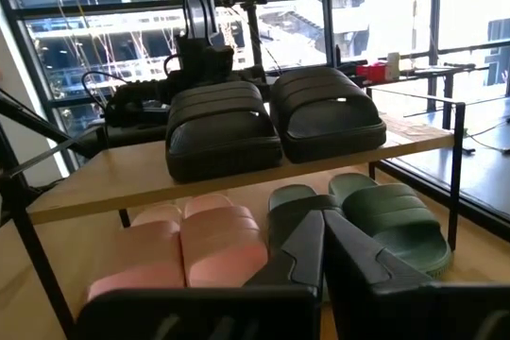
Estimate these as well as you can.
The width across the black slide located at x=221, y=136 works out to 91 millimeters.
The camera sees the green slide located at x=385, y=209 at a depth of 364 millimeters.
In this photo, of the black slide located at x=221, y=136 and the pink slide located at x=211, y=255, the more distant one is the pink slide.
